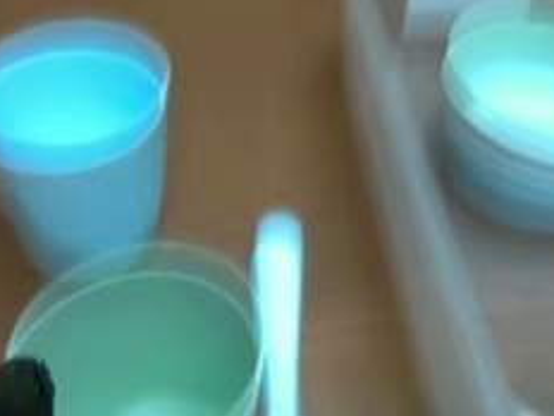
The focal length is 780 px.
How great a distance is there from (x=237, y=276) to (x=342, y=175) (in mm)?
84

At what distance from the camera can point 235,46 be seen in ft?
1.579

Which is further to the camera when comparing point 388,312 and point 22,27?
point 22,27

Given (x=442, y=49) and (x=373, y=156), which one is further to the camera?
(x=442, y=49)

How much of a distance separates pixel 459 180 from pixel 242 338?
177 millimetres

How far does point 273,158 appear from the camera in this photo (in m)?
0.418

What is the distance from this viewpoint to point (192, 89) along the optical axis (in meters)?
0.454

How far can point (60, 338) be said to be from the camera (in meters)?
0.274

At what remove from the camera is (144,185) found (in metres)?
0.348

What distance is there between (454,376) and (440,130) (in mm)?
178

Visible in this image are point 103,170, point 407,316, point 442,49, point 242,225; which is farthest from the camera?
point 442,49

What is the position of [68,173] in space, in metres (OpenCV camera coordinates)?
(-0.078, -0.014, 0.321)

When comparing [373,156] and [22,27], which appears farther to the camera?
[22,27]

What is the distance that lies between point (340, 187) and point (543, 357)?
13.3cm

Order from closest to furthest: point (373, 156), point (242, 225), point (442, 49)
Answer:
point (242, 225)
point (373, 156)
point (442, 49)

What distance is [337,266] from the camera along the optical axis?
37.3 centimetres

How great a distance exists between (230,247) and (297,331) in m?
0.056

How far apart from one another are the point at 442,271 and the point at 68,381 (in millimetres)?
132

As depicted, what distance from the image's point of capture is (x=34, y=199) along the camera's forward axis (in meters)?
0.335

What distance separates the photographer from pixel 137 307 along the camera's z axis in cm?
28.8

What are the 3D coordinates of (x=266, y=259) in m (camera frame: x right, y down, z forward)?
(-0.003, 0.023, 0.370)

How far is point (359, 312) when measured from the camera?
355mm

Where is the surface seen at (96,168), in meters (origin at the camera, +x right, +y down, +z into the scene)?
(-0.068, -0.016, 0.321)
